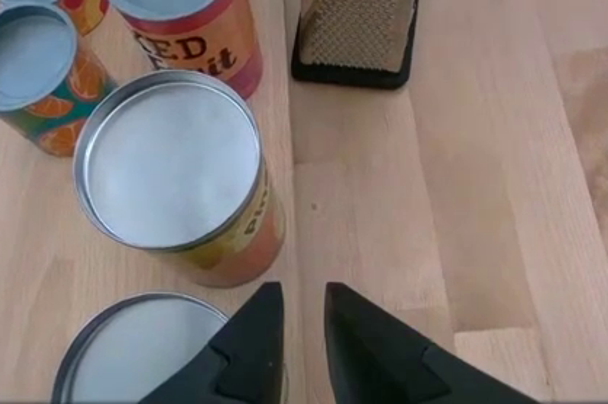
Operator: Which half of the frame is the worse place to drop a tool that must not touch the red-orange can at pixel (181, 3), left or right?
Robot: left
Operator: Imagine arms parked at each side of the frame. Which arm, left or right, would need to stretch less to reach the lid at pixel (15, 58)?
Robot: left
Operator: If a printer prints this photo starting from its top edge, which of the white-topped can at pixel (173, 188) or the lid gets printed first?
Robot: the lid
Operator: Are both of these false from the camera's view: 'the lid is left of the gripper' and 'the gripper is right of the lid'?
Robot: no
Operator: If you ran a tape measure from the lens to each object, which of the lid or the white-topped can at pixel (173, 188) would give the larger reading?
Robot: the lid
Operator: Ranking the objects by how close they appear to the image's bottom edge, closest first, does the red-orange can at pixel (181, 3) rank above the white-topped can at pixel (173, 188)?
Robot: no
